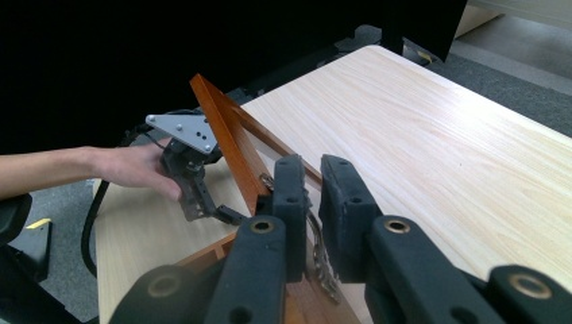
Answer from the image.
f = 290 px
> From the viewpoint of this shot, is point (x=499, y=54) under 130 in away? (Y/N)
Y
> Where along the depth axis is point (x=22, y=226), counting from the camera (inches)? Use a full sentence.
From where the picture was taken, point (x=22, y=226) is about 13.9 in away.
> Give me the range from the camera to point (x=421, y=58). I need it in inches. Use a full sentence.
The distance from the camera to point (x=421, y=58) is 65.8 in.
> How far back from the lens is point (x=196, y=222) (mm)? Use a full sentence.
Along the camera's viewing axis, point (x=196, y=222) is 400 mm out.
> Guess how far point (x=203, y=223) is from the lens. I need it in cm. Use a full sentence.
From the viewpoint of this photo, point (x=203, y=223) is 39.5 cm away.
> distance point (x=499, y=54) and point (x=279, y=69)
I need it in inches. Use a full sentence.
Measured in 3D, the distance from point (x=499, y=54) to point (x=279, y=69) is 49.2 in.
